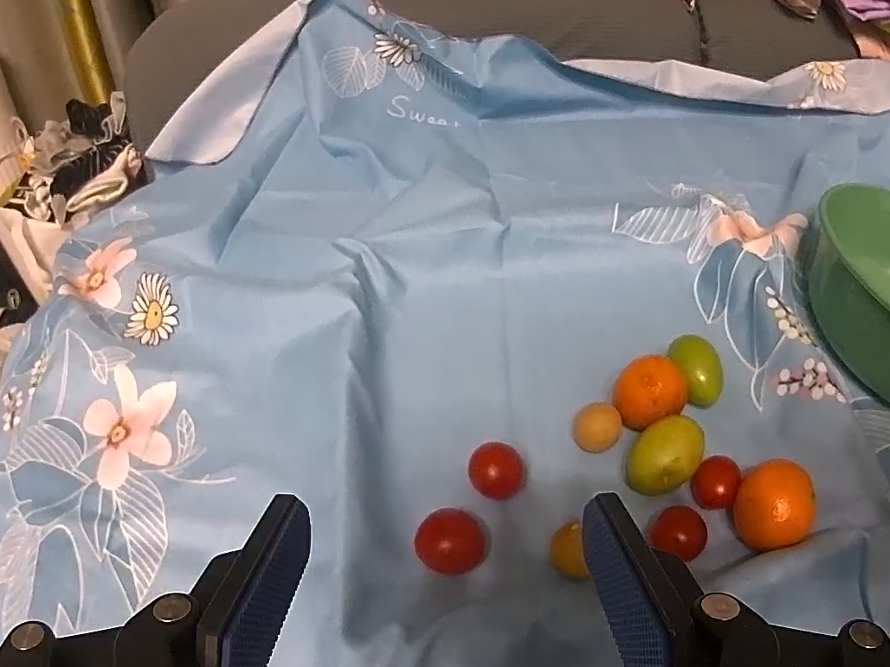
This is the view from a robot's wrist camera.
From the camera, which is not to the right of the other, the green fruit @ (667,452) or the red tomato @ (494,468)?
the red tomato
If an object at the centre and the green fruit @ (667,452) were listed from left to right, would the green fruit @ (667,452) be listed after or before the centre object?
after
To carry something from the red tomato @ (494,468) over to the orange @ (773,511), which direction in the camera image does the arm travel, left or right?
right
